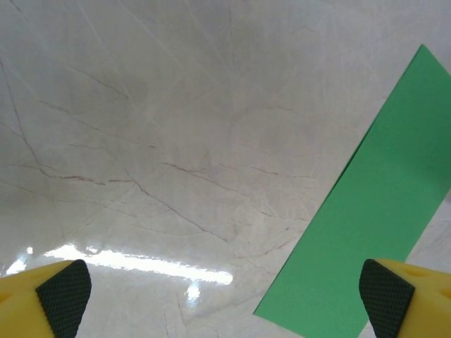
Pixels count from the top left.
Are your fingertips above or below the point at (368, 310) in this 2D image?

above

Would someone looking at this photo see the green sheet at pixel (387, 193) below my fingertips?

no

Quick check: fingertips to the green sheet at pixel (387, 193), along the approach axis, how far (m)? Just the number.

0.094

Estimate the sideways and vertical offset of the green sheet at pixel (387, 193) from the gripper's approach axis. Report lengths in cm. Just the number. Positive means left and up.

(-11.3, -2.5)

